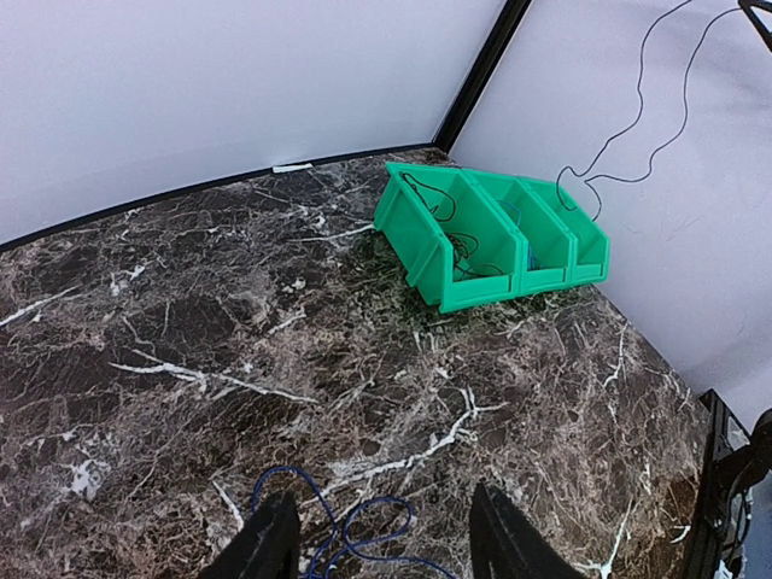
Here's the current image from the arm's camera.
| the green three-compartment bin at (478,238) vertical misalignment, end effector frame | down by 55 millimetres |
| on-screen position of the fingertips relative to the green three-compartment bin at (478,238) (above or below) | below |
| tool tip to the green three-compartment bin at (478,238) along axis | 420 millimetres |
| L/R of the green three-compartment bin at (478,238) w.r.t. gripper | right |
